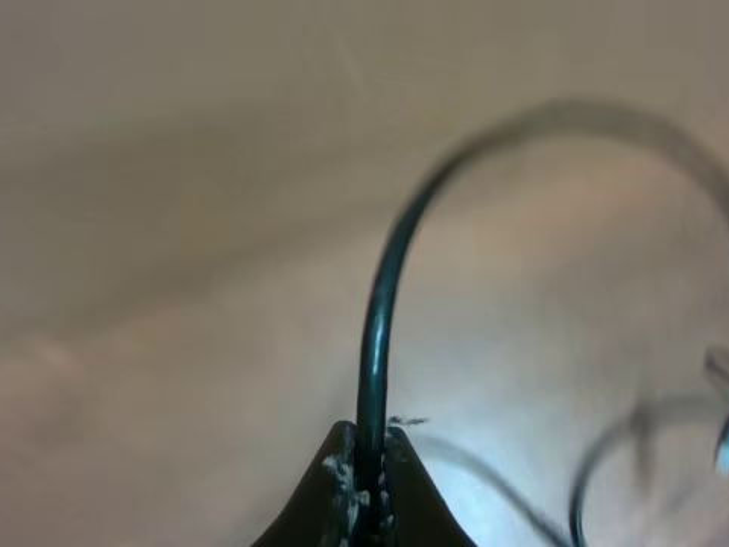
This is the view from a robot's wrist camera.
The surface at (17, 70) or the surface at (293, 224): which one is farther away from the camera?

the surface at (293, 224)

Please tell me the depth of the surface at (76, 84) as seen from the camera.

about 226 millimeters

Give me the depth of the surface at (100, 164).

about 265 millimeters

What distance is the surface at (582, 379) from the camera at?

about 326 millimeters

